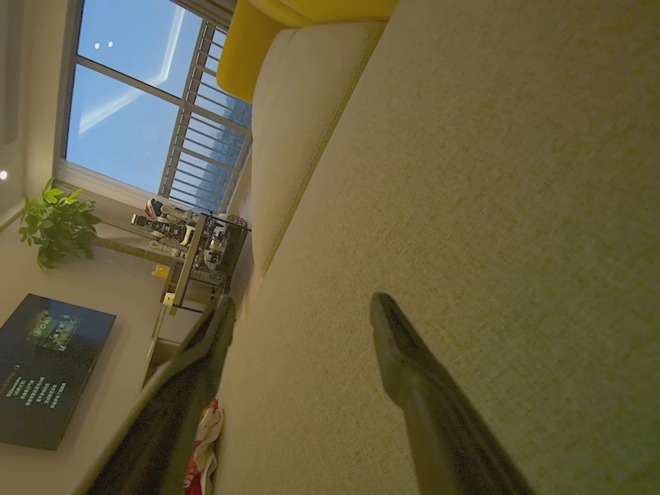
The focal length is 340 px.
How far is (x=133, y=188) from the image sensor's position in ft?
12.735

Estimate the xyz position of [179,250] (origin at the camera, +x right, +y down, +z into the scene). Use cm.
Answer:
(-135.4, 3.0, 299.7)

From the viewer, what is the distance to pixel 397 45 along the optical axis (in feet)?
1.034

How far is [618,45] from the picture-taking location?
0.450ft

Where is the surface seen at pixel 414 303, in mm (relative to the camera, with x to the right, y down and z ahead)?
(46, 31, 196)

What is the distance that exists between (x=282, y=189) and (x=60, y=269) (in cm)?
333.0

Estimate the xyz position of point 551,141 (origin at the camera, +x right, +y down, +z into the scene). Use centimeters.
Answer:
(9.3, -4.4, 15.2)

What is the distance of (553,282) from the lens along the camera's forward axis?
5.49 inches

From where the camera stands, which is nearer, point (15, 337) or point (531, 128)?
point (531, 128)

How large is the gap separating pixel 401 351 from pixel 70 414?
2914 millimetres

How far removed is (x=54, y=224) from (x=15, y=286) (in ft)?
2.363

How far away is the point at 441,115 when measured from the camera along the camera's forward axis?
0.222 meters

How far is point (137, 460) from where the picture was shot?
0.191 ft

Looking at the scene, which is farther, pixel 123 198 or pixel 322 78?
pixel 123 198

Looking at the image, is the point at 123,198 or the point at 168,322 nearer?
the point at 168,322

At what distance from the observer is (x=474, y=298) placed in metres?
0.166

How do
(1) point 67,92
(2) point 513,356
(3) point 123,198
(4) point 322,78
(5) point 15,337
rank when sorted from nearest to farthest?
(2) point 513,356
(4) point 322,78
(5) point 15,337
(1) point 67,92
(3) point 123,198

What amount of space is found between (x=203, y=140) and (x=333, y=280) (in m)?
3.943

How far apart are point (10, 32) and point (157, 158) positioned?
1.652m

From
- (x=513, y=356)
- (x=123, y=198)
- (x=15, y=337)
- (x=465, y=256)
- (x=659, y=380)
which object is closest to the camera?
(x=659, y=380)

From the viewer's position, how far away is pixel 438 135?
0.217m

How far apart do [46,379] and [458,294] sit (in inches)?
119.23

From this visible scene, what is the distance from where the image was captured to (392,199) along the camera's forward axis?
0.786 feet
